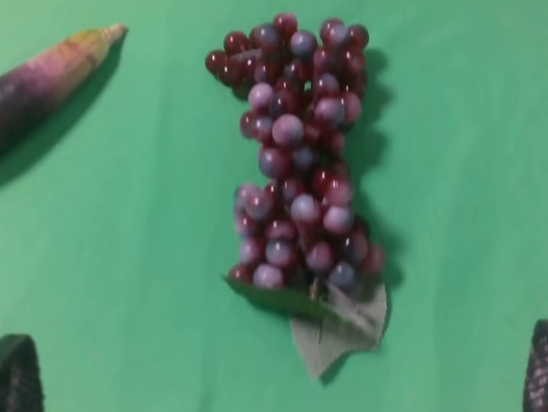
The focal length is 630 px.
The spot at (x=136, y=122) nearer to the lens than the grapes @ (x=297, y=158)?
no

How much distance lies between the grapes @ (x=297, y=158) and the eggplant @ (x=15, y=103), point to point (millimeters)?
198 millimeters

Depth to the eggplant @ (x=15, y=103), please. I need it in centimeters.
42 centimeters

